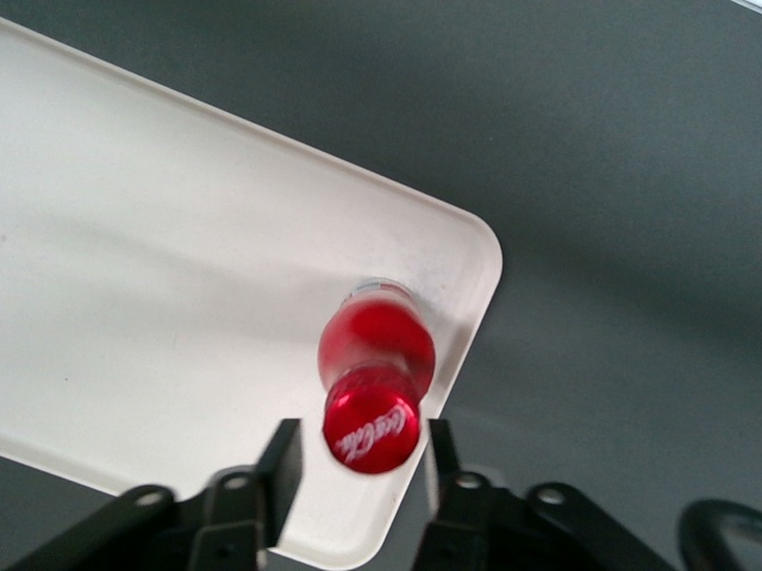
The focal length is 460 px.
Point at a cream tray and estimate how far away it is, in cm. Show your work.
Pixel: (155, 274)
Edges: (106, 491), (259, 127)
Span in the image = √((259 - 106)² + (491 - 127)²) = 395 px
Actual span ≈ 27.4 cm
Distance from the camera = focal length × actual span / span in the image = 460 × 27.4 / 395 = 31.9 cm
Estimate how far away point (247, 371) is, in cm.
31.3
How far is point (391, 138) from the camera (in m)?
0.298
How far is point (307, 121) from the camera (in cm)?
29.4
